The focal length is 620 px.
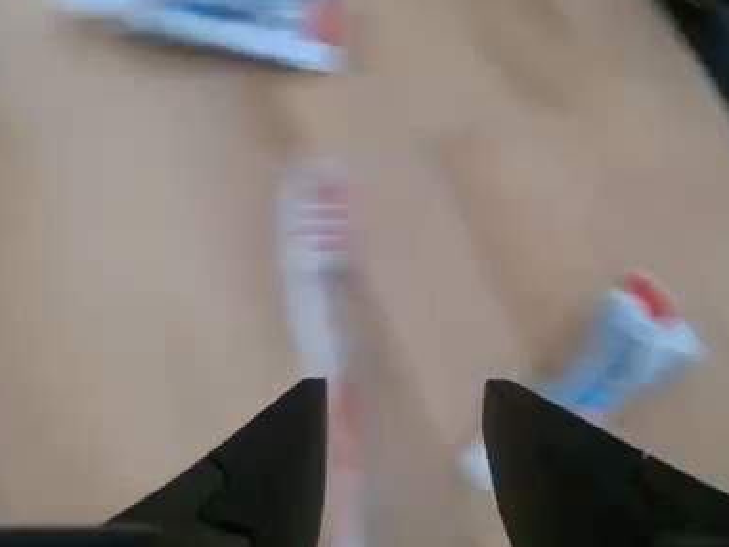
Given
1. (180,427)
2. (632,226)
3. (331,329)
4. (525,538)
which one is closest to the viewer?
(525,538)

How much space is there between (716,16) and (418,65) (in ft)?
0.485

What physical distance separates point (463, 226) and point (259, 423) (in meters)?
0.164

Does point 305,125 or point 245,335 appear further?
point 305,125

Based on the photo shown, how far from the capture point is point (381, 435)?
20.1cm

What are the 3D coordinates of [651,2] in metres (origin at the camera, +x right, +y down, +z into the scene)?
(0.138, -0.130, 0.305)

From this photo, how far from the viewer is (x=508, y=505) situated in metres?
0.093

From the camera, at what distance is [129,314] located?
7.80 inches

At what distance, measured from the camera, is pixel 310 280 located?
0.707ft

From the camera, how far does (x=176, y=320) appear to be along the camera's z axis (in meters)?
0.201

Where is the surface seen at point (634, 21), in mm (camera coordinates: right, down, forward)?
(126, -118, 298)

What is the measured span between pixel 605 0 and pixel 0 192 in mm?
272

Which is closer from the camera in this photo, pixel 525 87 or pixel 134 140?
pixel 134 140

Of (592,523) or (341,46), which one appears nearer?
(592,523)

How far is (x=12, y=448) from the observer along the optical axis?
17.7 centimetres

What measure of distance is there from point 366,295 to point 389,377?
0.098 feet

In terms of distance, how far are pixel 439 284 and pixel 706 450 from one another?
11.6cm

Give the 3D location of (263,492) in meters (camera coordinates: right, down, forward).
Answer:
(-0.011, 0.024, 0.066)

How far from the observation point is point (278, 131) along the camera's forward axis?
0.770 ft

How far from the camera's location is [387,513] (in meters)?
0.193

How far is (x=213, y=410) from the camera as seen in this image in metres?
0.193

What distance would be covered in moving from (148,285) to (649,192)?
8.00 inches

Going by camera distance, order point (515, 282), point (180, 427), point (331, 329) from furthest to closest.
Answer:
point (515, 282), point (331, 329), point (180, 427)
